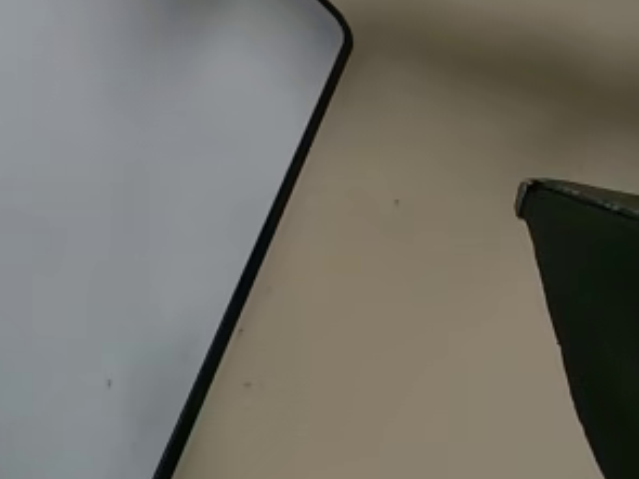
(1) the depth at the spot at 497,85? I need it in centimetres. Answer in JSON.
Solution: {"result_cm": 34.6}
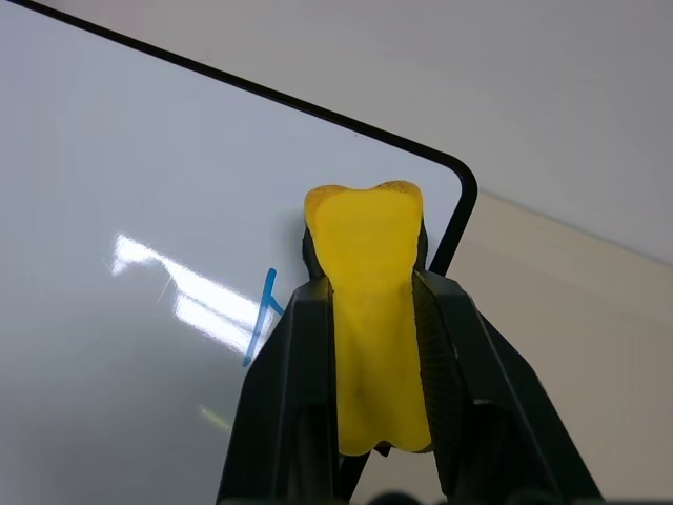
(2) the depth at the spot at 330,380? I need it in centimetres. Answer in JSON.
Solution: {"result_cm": 6.6}
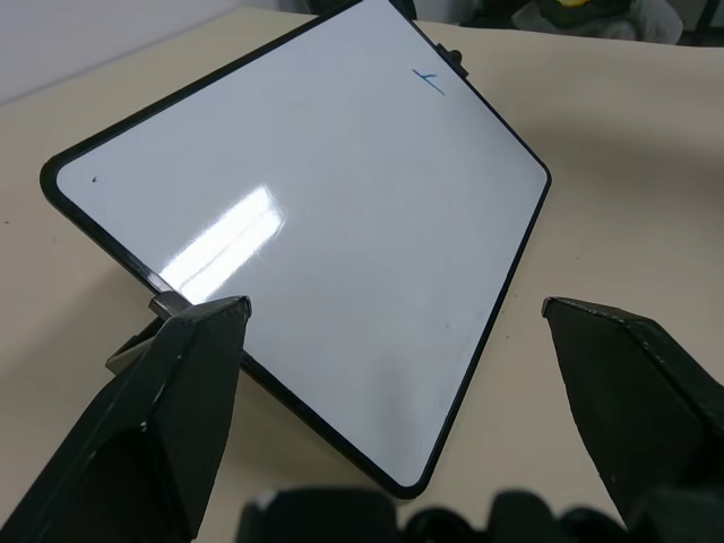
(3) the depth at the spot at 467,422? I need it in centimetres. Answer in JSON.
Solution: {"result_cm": 21.6}
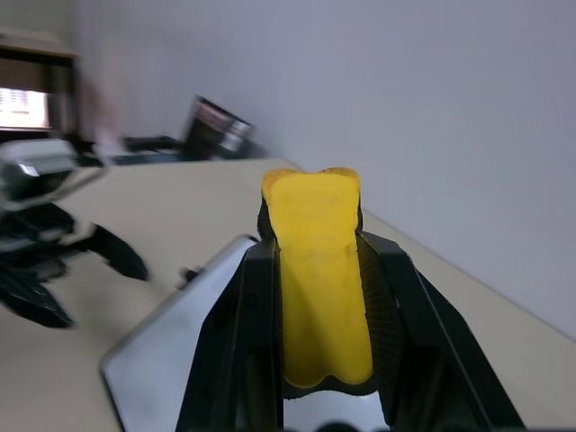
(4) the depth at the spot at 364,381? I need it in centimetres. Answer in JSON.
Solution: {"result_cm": 7.7}
